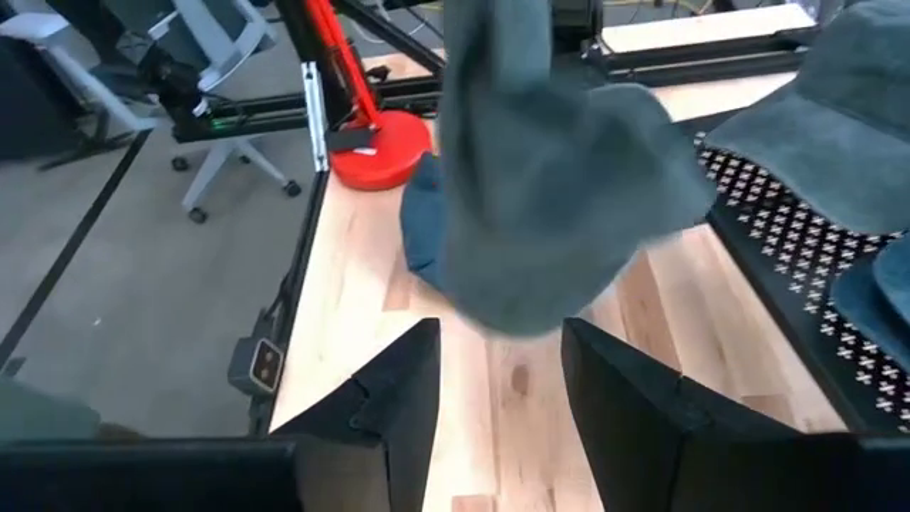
Please say if the grey hat located at (822, 132) is on the left or right of the tool. Tell me briefly.
From what I can see, right.
Please say if the brim located at (839, 161) is on the left or right of the tool. Tell me briefly.
From what I can see, right.
If the gripper moves 300 mm in the direction it points, is it still short of the brim located at (839, 161), or not? Reply YES or NO.
NO
How far ahead of the fingertips is the grey hat located at (822, 132), measured along the gripper's pointing direction, in mm? Tell me briefly.
About 219 mm, forward only.
In the eye-in-hand camera, how far vertically is the brim located at (839, 161) from the gripper's approach line, in mm? Tell me briefly.
9 mm up relative to the gripper axis.
Need the vertical delta between the gripper's pointing axis and the grey hat located at (822, 132) in tool coordinates. Give it in mm. Tell me briefly.
Shift 26 mm up to line up.
